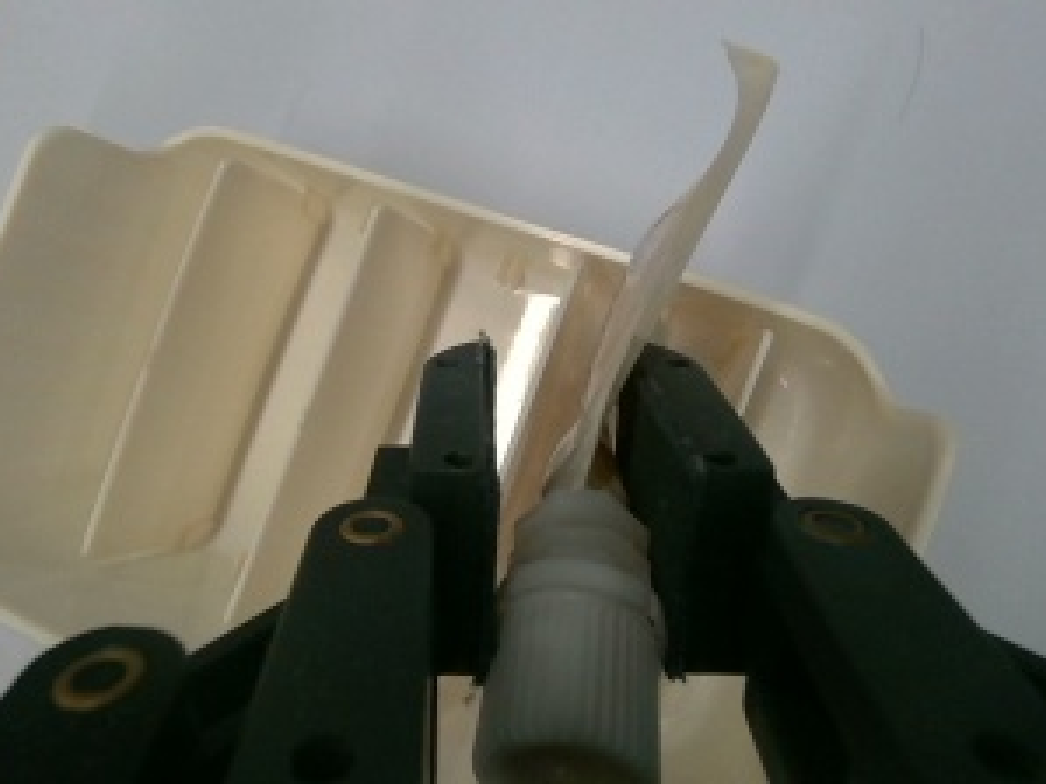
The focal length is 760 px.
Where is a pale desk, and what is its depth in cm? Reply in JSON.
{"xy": [956, 155], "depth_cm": 23.2}
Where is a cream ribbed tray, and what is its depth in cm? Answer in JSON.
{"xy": [173, 379], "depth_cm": 22.6}
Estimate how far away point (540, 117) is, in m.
0.26
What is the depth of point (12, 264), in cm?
20.1
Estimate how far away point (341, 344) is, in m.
0.21
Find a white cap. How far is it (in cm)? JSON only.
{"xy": [571, 642], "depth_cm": 7.7}
